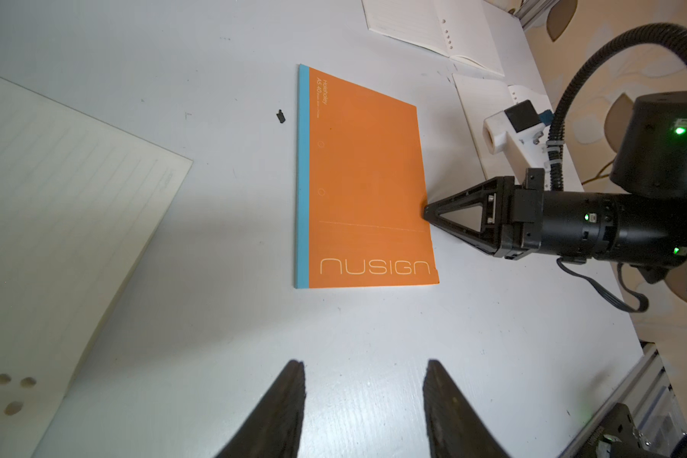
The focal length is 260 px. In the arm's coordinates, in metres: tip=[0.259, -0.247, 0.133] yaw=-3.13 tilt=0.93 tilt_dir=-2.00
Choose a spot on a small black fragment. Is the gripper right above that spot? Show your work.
Small black fragment: pixel (280, 116)
Where the gripper would land: (287, 349)
Gap right in the picture ≈ -0.026 m
Gap up in the picture ≈ 0.189 m
Picture right, in the arm's axes = (cos(yaw), sin(yaw)) = (cos(-3.13), sin(-3.13)) = (-1.000, -0.012)
Picture up, in the arm's axes = (-sin(yaw), cos(yaw)) = (0.012, -1.000)
Move = gap right · picture right + gap up · picture up = -0.026 · (-1.000, -0.012) + 0.189 · (0.012, -1.000) = (0.028, -0.189) m
New position = tip + move = (0.259, -0.247) + (0.028, -0.189) = (0.287, -0.436) m
Length of the move = √(0.028² + (-0.189)²) = 0.191 m
Lined up (within 0.02 m)? 0.191 ≥ 0.02, so no
